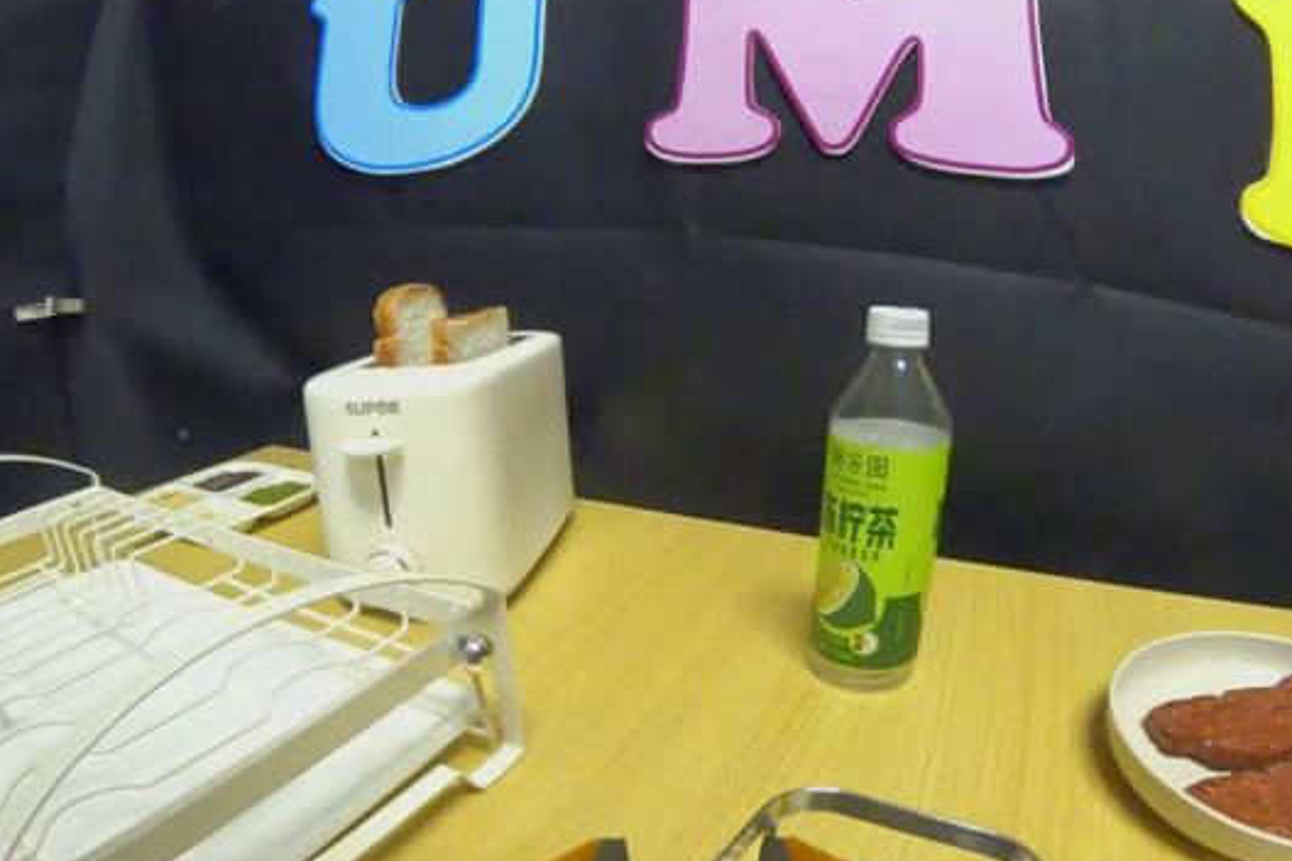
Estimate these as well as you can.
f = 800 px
(1) Teleop here, how wide is the green-labelled bottle so I can set the jaws?
Solution: About 5.5 centimeters.
(2) Tell me which of the green-labelled bottle and the white toaster is more distant from the lens.
Solution: The white toaster.
(3) Guess how far the wooden table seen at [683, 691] is from the lens.
Solution: About 40.0 centimeters.
